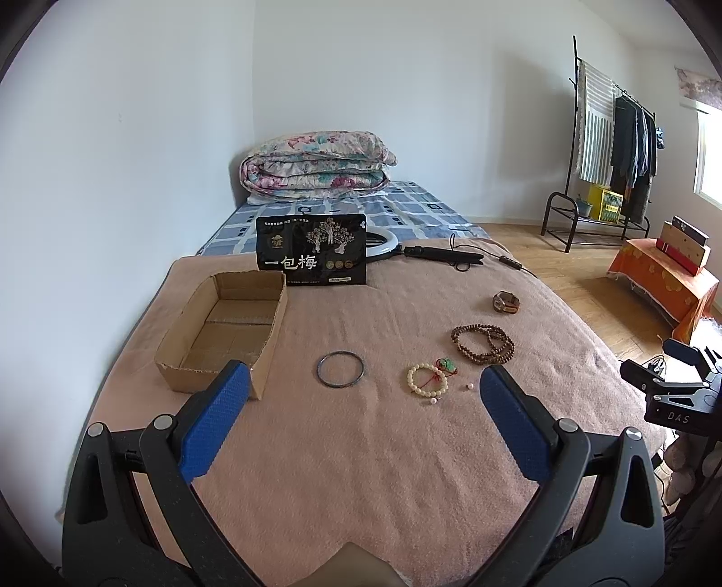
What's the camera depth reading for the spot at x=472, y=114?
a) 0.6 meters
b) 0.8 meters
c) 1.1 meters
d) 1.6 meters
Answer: d
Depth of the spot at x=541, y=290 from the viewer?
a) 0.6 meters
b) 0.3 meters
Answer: a
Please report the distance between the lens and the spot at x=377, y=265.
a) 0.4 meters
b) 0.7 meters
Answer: b
